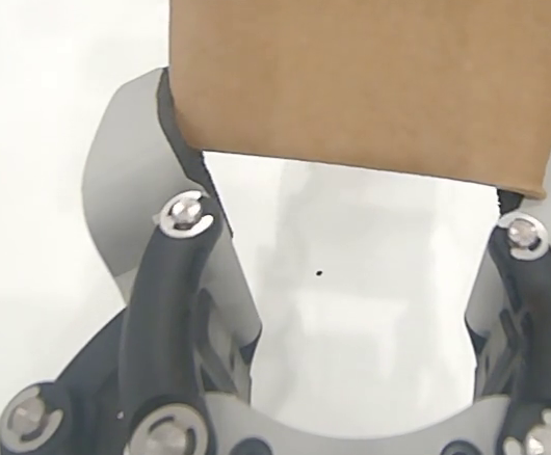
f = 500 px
In three-dimensional space, how far apart are pixel column 427, row 308 and pixel column 228, row 99 (centimeters)?
19.3cm
Find the distance between pixel column 302, row 207 and the camera. Give it in centimeters.
28.0cm
Verify: pixel column 167, row 95 has smaller depth from the camera than pixel column 41, row 325. Answer yes or no.
yes
checking depth order, pixel column 445, row 266 or pixel column 228, row 99 nearer the camera?
pixel column 228, row 99
Does pixel column 427, row 308 or pixel column 222, row 86 sit farther from the camera?
pixel column 427, row 308
